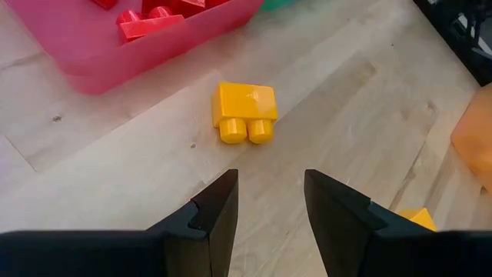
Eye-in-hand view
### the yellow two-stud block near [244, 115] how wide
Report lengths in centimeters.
From the image, the width of the yellow two-stud block near [244, 115] is estimated at 6.9 cm.

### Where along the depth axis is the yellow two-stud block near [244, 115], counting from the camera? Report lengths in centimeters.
The distance between the lens and the yellow two-stud block near [244, 115] is 25.7 cm.

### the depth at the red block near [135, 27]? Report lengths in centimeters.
From the viewpoint of this photo, the red block near [135, 27] is 23.3 cm away.

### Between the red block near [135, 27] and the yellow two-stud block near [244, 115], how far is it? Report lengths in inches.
The distance separating the yellow two-stud block near [244, 115] and the red block near [135, 27] is roughly 5.2 in.

